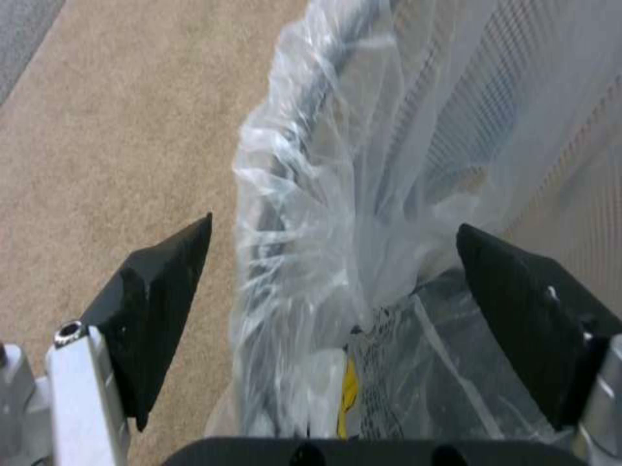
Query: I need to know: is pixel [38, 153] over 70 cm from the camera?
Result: No.
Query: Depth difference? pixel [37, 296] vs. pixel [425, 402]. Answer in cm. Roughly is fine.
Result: 10 cm.
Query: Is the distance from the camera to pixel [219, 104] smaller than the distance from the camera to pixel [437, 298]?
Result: No.
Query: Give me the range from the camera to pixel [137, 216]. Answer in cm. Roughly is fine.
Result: 41 cm.
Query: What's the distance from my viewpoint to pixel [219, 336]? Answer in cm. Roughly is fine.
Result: 35 cm.
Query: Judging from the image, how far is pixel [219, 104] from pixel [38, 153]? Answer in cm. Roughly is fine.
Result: 28 cm.
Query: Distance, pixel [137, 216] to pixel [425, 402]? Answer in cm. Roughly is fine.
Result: 37 cm.
